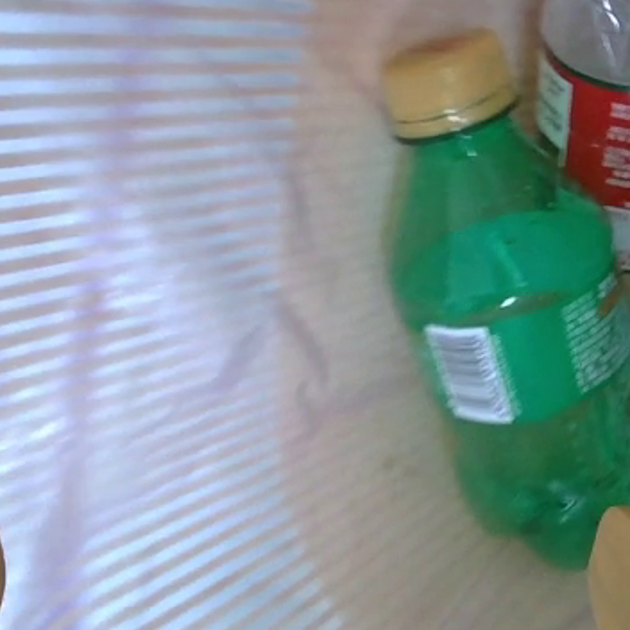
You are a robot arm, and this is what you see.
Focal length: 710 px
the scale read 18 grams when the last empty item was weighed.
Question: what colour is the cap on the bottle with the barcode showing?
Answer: the cap is a yellowish orange.

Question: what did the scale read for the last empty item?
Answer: it read 18 grams.

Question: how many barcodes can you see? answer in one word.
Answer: one

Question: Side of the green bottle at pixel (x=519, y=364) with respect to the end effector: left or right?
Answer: Right, judging by the image.

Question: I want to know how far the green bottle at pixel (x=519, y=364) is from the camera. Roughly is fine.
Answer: The green bottle at pixel (x=519, y=364) sits about 175 millimeters away.

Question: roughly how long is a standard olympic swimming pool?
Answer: 50 metres

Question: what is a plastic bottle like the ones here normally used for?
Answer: it's normally used for holding drinks.

